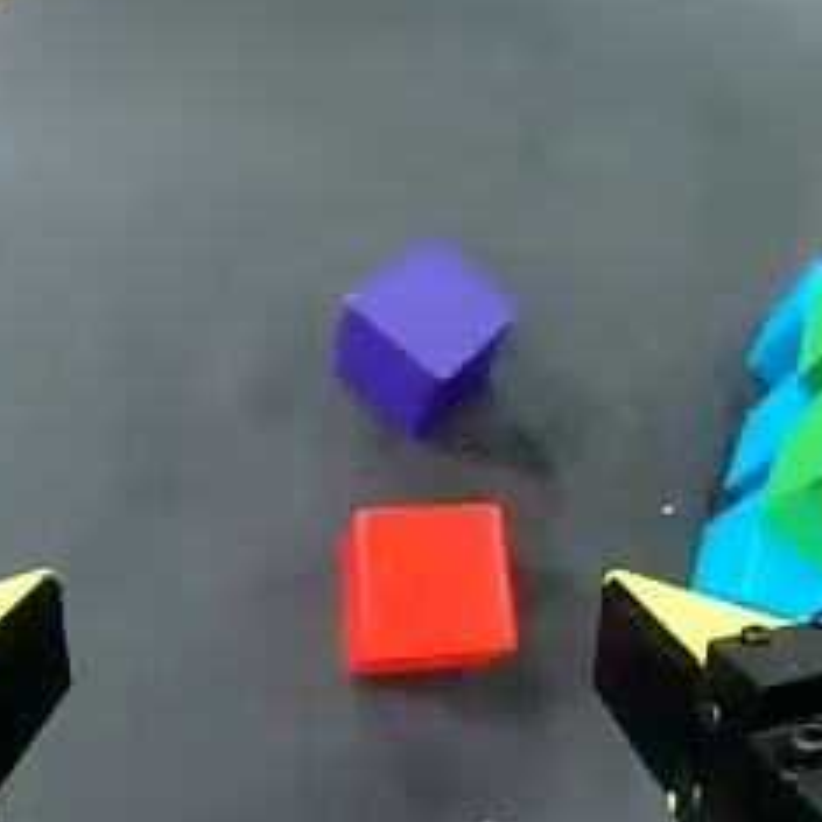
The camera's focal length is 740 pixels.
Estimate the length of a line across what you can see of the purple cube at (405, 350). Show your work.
Actual size ≈ 4.2 cm
Endpoints: (361, 396), (482, 274)
Size in pixels = √((482 − 361)² + (396 − 274)²) = 172 px
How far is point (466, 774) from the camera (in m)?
0.137
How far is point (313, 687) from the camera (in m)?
0.146
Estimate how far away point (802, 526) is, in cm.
13.2
